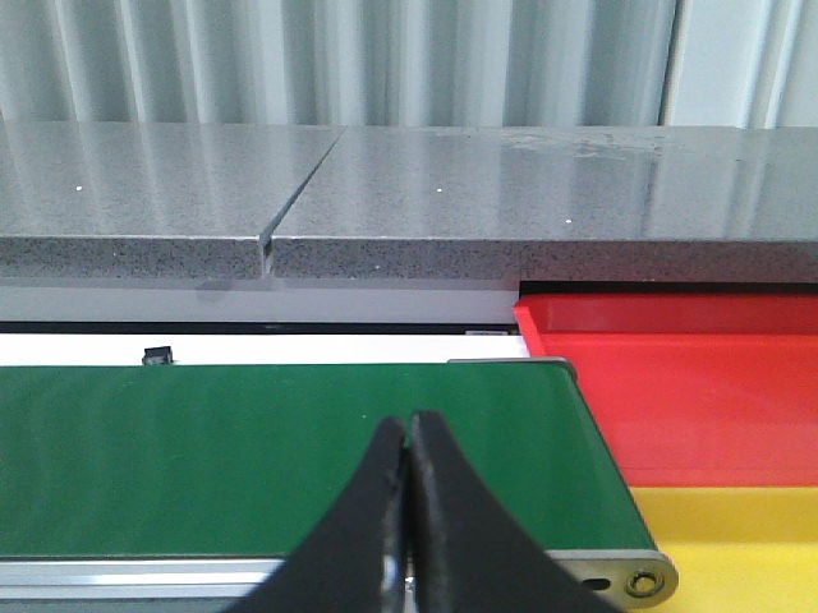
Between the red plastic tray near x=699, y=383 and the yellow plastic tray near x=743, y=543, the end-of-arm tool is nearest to the yellow plastic tray.
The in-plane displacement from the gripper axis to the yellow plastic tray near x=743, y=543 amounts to 17.7 cm right and 17.5 cm down.
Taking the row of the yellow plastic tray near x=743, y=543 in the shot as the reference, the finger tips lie above it.
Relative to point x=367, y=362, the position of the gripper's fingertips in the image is lower.
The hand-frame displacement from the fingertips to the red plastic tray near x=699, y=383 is 22.3 cm right, 16.8 cm down and 33.9 cm forward.
